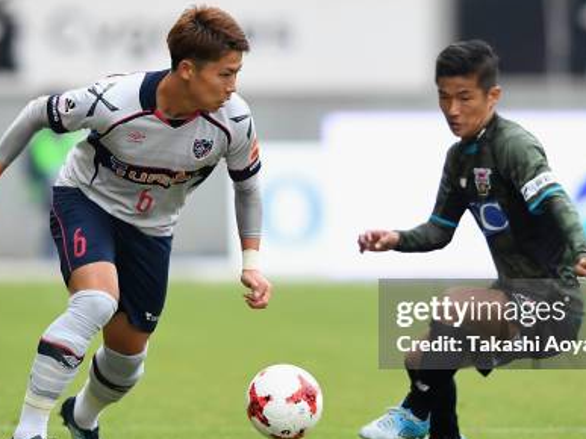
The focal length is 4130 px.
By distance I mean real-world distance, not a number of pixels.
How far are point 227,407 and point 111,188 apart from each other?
7439 millimetres

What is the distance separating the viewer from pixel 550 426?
23.3m

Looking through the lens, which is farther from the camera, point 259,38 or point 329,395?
point 259,38

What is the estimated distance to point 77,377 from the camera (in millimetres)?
29000

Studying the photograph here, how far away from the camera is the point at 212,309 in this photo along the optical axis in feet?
137

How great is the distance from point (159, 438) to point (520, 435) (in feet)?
6.38

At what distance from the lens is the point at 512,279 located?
18984 millimetres

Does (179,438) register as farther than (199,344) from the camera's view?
No

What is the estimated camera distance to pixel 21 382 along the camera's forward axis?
28.6m

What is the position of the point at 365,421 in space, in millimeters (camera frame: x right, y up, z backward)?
(422, -1174, -23968)

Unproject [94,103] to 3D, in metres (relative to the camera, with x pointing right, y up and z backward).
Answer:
(-0.85, 0.50, -17.78)

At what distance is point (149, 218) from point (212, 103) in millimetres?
971

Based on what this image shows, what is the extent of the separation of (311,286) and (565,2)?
50.1 ft

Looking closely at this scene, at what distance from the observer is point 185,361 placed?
32125mm

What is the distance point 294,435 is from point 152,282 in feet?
3.11

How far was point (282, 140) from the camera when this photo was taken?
62657 millimetres

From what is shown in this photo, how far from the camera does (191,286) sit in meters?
48.2

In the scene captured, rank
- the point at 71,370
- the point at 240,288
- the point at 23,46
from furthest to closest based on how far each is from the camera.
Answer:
the point at 23,46
the point at 240,288
the point at 71,370

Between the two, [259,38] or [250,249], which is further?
[259,38]

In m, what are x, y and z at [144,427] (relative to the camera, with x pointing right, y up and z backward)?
(-0.84, -1.17, -23.25)

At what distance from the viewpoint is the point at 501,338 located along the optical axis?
1891 cm

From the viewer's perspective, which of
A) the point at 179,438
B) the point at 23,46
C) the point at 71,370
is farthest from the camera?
the point at 23,46

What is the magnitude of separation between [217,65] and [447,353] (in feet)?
7.06
